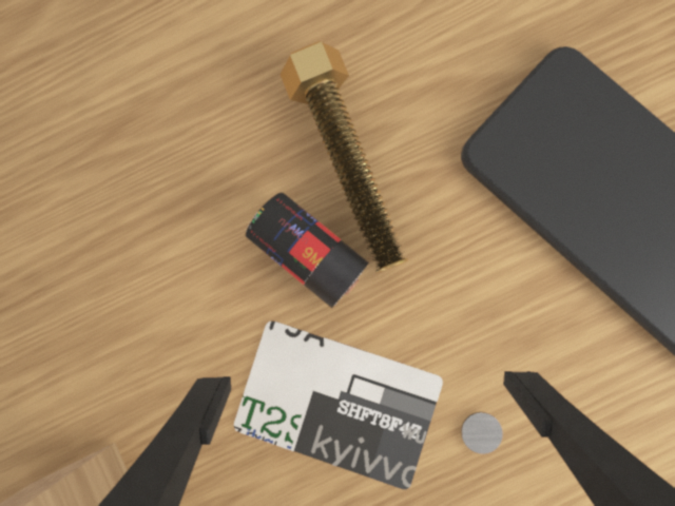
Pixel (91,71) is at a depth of 21.9 centimetres.
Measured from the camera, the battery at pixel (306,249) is 18.3 centimetres away.
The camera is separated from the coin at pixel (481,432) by 20.0 centimetres.
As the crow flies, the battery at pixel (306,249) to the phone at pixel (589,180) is 12.9 centimetres.
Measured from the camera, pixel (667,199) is 19.4 centimetres away.
